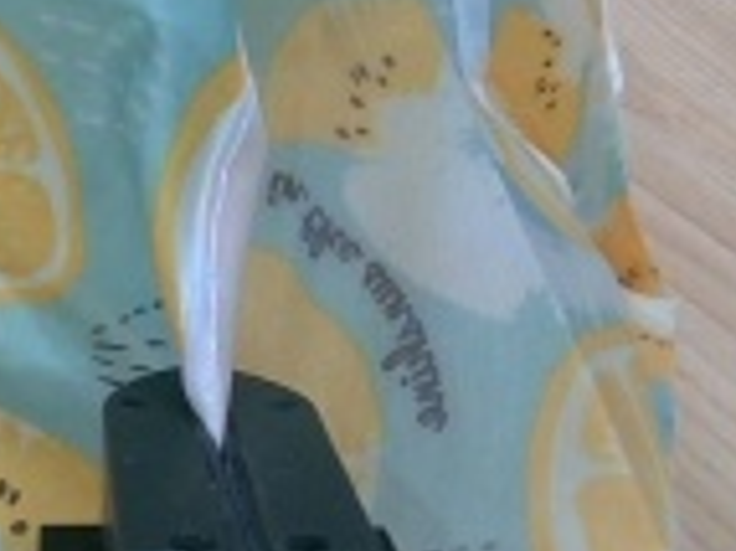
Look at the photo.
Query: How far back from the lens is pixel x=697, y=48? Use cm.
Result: Its depth is about 23.5cm.
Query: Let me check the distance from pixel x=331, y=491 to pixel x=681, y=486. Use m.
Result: About 0.101m, straight-line.
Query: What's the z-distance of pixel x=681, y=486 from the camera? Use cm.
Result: Roughly 17.5cm from the viewpoint.
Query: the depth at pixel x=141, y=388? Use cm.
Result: Roughly 10.8cm from the viewpoint.
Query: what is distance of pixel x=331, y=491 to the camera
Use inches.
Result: Roughly 3.4in.
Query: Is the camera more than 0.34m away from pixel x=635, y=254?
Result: Nope
